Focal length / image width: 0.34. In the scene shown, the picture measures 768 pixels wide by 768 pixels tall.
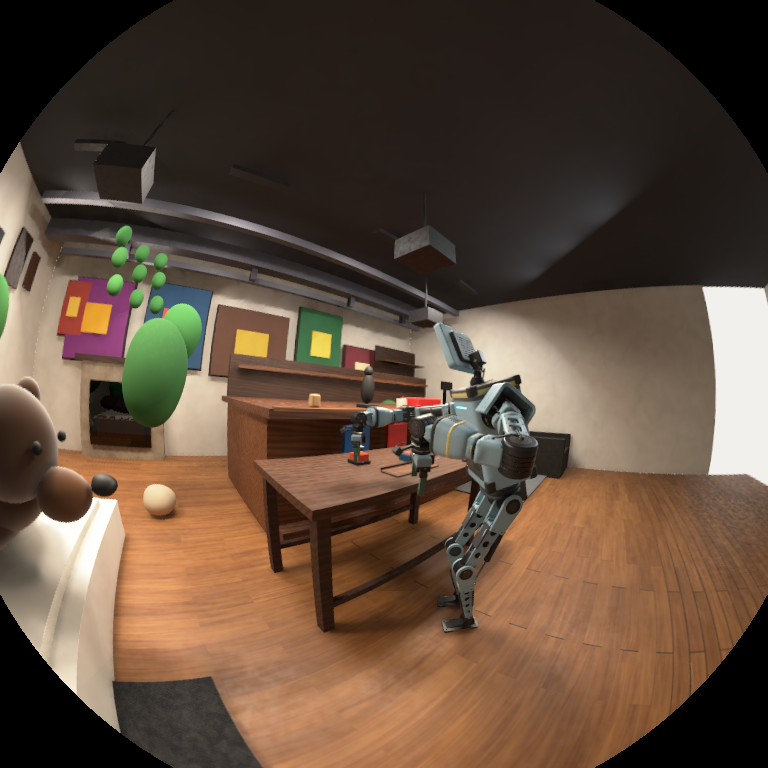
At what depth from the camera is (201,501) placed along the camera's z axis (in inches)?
86.29

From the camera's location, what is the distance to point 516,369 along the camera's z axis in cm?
532.7

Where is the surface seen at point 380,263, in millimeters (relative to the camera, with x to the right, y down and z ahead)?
(-62, -2123, 4321)

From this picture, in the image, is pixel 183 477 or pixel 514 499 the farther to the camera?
pixel 183 477

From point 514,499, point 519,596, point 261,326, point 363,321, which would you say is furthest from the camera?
point 363,321

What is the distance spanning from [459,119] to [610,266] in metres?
3.596

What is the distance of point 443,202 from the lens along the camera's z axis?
8.487 ft

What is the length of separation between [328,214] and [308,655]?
415.9cm

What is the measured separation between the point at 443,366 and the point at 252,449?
549.8cm

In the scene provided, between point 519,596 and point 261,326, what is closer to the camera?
point 519,596

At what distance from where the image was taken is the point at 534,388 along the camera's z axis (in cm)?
499.2

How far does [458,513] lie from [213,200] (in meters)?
4.840

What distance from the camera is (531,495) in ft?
9.841

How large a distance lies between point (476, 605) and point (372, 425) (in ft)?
4.328

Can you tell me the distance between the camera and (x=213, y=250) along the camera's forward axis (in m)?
3.005

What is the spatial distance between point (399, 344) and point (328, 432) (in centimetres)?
544.6

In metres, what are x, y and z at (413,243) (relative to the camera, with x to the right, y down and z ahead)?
(0.276, -1.317, 2.224)

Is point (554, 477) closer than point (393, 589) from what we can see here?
No

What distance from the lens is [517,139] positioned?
4.671 ft

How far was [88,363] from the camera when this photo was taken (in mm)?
2200

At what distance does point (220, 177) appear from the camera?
1923mm

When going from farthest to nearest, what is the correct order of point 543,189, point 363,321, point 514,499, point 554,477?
point 363,321 → point 554,477 → point 543,189 → point 514,499

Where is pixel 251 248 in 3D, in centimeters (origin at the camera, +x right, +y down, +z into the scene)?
(-221.9, -226.9, 363.2)
